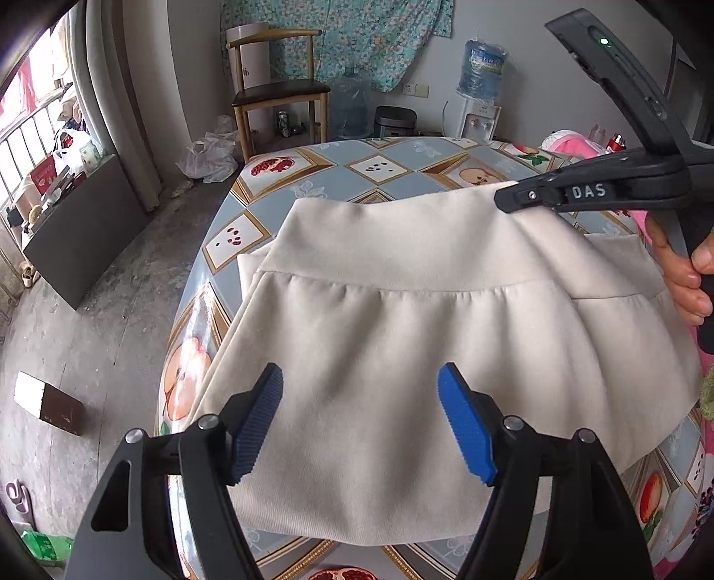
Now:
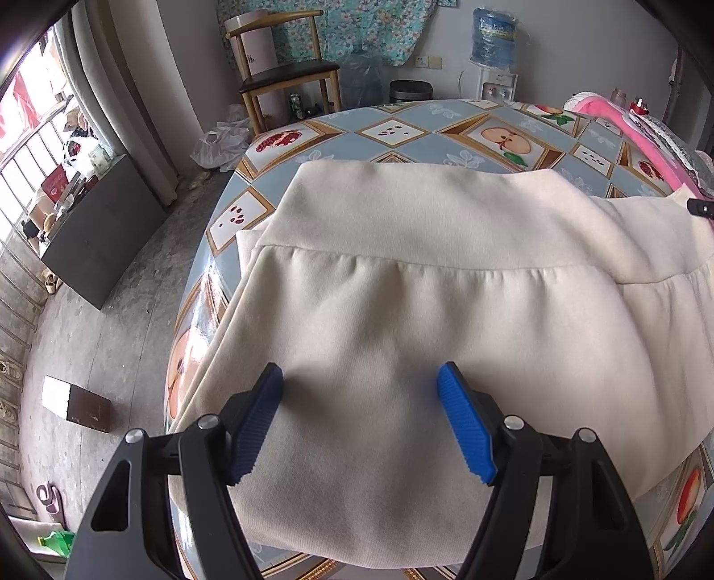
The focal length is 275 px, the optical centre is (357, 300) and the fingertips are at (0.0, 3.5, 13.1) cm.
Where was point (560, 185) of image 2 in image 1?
[527, 219]
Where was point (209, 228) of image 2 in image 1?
[205, 245]
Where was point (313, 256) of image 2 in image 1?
[309, 282]
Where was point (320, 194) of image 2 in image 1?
[315, 229]
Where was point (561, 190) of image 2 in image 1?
[527, 222]
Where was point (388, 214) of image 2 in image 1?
[373, 248]
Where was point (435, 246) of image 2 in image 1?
[413, 274]
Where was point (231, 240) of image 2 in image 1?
[229, 260]
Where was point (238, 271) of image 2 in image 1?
[239, 290]
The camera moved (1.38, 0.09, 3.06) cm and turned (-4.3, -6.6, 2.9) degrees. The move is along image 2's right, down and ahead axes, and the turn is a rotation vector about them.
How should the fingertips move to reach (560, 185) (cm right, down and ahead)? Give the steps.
Same point in image 1: (527, 219)
Lens distortion: too large to triangulate
Depth by eye ≈ 14.4 cm
Right of the camera ≈ 14.6 cm
Down from the camera ≈ -8.2 cm
Offset = (right, down, depth) - fingertips = (14.6, -8.2, 14.4) - (0.0, 3.5, 13.1) = (14.6, -11.7, 1.3) cm
Between the fingers? no
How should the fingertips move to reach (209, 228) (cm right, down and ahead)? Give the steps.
Same point in image 1: (205, 245)
Lens distortion: large, but it mostly cancels out here
With the camera's turn undone = (205, 245) rotated by (4.3, 6.6, -2.9) degrees = (239, 234)
Shift in x = 239 - 209 = 30 px
Pixels from centre = 239 - 357 = -118 px
Depth = (focal length * move right - pixels from centre * move ahead) / shift = (275 * 1.38 - (-118) * 3.06) / 30 = (379.5 - (-361.08)) / 30 = 740.58 / 30 = 24.7 cm
Right of the camera ≈ -15.2 cm
Down from the camera ≈ -7.4 cm
Offset = (right, down, depth) - fingertips = (-15.2, -7.4, 24.7) - (0.0, 3.5, 13.1) = (-15.2, -10.9, 11.6) cm
Between the fingers? no
